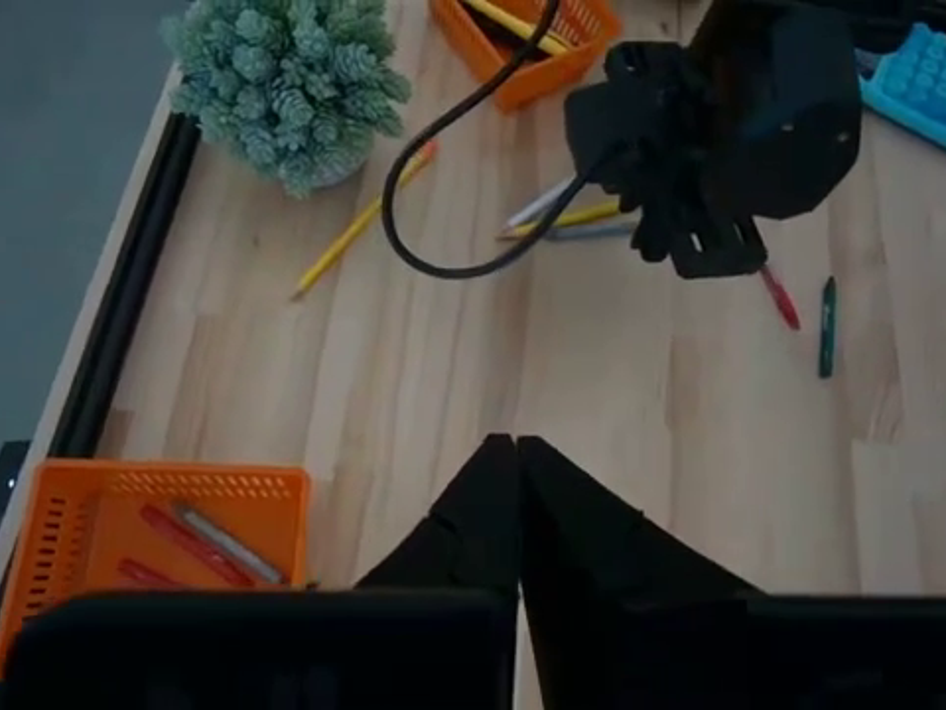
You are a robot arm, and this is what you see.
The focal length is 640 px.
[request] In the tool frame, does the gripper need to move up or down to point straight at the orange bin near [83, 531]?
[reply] Down
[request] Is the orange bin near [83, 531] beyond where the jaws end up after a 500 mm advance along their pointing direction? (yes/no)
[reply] No
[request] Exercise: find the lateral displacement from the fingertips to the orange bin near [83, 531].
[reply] 244 mm to the left
